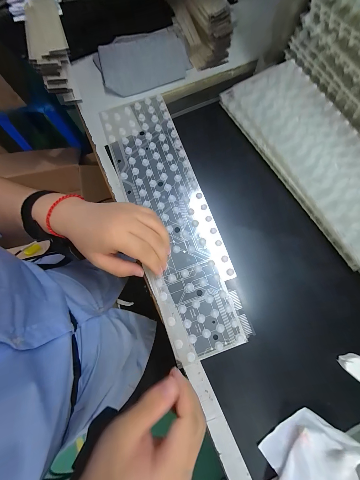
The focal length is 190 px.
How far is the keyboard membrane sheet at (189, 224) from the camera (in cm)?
27.5
